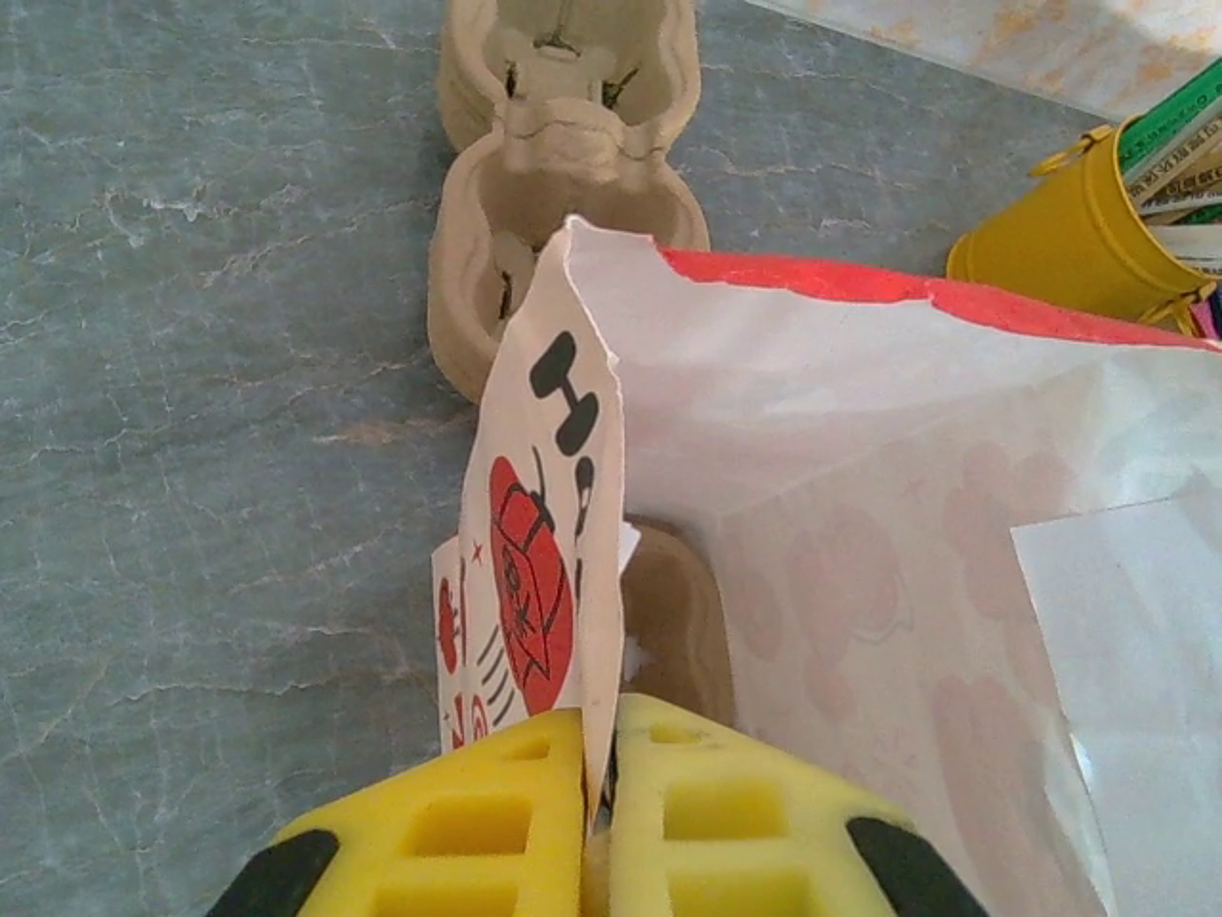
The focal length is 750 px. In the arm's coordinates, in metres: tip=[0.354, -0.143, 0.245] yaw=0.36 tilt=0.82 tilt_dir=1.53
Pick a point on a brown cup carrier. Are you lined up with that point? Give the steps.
Brown cup carrier: pixel (604, 71)
Spot straight below the gripper: (396, 700)
Error right in the picture ≈ 0.070 m
Error up in the picture ≈ 0.286 m
Picture right, in the arm's axes = (cos(yaw), sin(yaw)) = (cos(0.36), sin(0.36)) = (0.936, 0.352)
Picture up, in the arm's axes = (-sin(yaw), cos(yaw)) = (-0.352, 0.936)
Move = error right × picture right + error up × picture up = 0.070 × (0.936, 0.352) + 0.286 × (-0.352, 0.936) = (-0.035, 0.292) m
New position = tip + move = (0.354, -0.143) + (-0.035, 0.292) = (0.319, 0.149) m
Length of the move = √((-0.035)² + 0.292²) = 0.294 m
Lined up (within 0.02 m)? 0.294 ≥ 0.02, so no
